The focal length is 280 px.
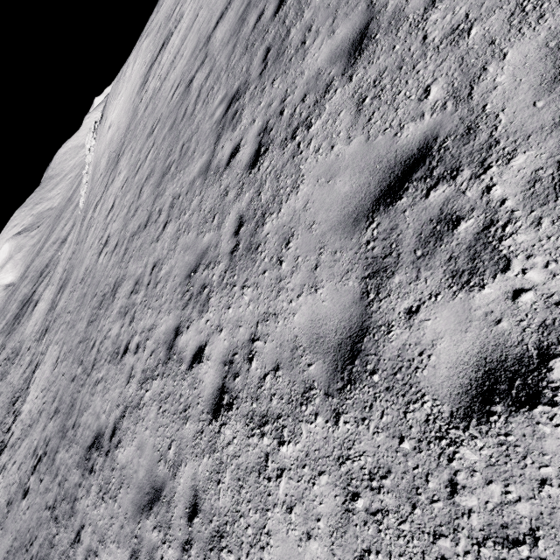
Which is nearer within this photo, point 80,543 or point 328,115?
point 328,115

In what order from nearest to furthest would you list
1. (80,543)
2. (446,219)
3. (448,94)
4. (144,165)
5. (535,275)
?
1. (535,275)
2. (446,219)
3. (448,94)
4. (80,543)
5. (144,165)

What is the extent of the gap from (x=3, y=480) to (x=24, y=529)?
31.6 ft

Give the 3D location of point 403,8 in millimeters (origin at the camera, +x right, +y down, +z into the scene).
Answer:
(1495, -3280, 3381)

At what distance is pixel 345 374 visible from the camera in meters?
2.62

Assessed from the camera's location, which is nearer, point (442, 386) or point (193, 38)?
point (442, 386)

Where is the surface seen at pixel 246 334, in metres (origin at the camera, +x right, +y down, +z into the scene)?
(-0.47, 0.76, 3.90)

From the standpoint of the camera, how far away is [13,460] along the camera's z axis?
53.6 ft

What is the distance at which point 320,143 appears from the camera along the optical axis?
3842 millimetres

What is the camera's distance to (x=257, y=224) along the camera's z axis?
4.46m

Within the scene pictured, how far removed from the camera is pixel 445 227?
232 cm

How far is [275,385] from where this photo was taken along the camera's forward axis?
10.6ft

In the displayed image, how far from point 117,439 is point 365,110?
792 cm

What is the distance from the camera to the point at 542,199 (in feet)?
6.24

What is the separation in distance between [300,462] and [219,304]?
2.68 meters

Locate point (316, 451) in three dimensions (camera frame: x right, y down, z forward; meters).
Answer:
(0.34, 1.61, 2.62)

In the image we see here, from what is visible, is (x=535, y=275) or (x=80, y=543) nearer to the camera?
(x=535, y=275)

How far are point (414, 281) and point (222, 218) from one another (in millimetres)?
4014

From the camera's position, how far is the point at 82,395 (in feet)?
31.9

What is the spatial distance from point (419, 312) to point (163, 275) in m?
6.31

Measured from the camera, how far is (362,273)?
2.78 metres

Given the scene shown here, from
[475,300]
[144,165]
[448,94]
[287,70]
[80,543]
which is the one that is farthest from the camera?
[144,165]

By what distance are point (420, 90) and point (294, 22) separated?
4249 mm
